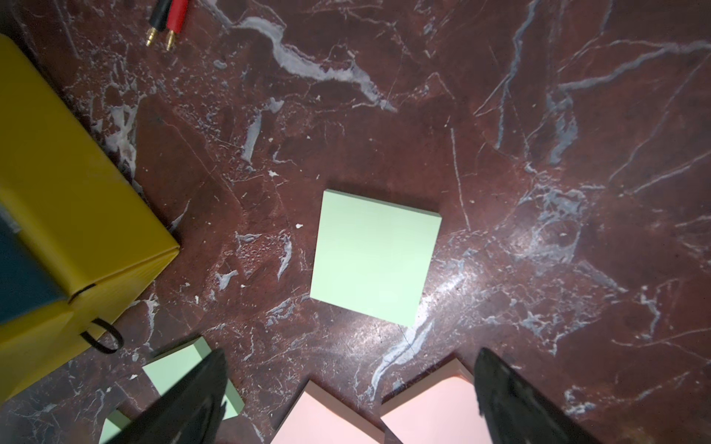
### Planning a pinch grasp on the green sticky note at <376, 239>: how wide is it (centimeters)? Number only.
7.7

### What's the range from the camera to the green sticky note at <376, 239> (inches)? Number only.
6.6

